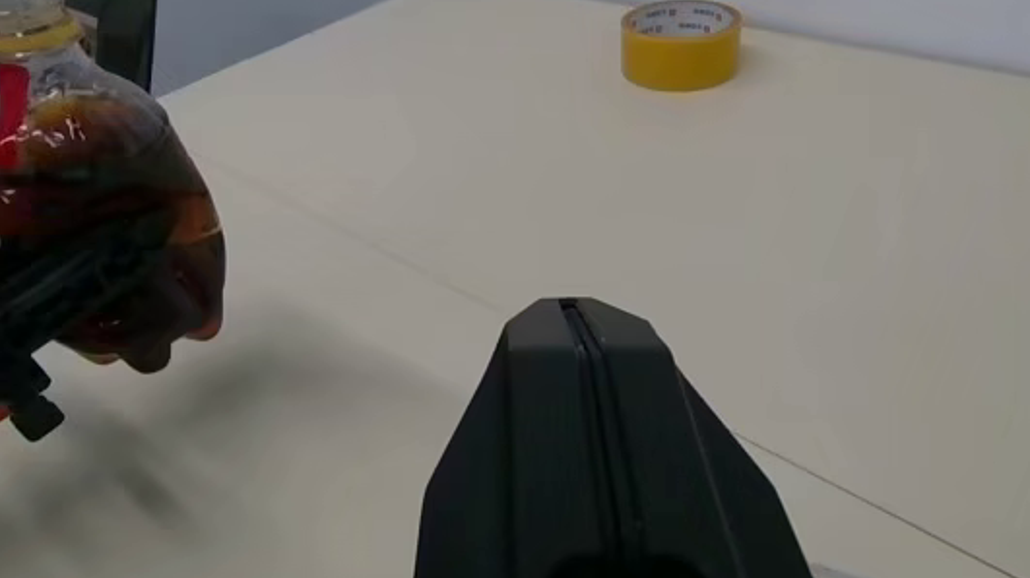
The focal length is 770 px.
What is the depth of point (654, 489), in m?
0.063
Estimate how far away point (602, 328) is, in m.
0.081
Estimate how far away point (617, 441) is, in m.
0.067
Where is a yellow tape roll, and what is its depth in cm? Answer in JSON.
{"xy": [679, 45], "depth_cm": 53.5}
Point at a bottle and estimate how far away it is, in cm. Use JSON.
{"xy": [76, 148], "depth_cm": 25.2}
